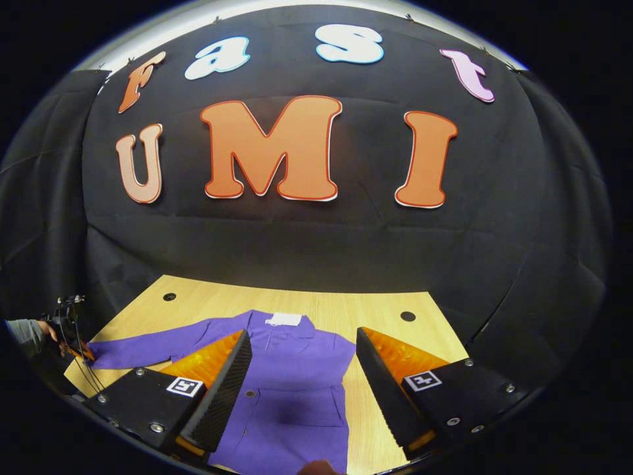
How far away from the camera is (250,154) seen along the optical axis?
461mm

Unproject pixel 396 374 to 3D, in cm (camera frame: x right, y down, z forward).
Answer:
(4.3, 7.8, 8.1)

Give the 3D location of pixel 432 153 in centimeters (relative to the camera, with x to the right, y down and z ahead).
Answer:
(29.8, -23.9, 43.9)

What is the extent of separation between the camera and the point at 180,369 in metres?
0.07

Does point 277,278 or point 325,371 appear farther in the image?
point 277,278

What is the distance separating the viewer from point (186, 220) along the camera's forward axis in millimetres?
568

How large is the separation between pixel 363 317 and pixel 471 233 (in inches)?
18.48

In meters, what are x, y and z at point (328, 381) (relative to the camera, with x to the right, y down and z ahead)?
(0.033, 0.337, 0.346)

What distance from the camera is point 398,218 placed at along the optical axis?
549 millimetres

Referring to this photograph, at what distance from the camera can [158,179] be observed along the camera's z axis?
0.49m

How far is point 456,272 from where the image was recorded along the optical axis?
0.65 meters

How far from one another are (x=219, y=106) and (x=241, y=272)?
0.59 m

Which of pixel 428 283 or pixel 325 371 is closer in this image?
pixel 325 371

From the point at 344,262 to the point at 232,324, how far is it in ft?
1.28

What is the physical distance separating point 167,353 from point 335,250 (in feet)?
1.89

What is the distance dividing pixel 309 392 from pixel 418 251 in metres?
0.53

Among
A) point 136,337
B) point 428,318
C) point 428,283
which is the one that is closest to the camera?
point 136,337

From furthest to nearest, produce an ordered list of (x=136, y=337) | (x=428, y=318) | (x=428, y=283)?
(x=428, y=283), (x=428, y=318), (x=136, y=337)

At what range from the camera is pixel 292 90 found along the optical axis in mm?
378

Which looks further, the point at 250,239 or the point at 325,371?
the point at 250,239

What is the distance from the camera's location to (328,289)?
718mm

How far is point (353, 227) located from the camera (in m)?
0.57

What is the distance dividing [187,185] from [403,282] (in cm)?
78.1
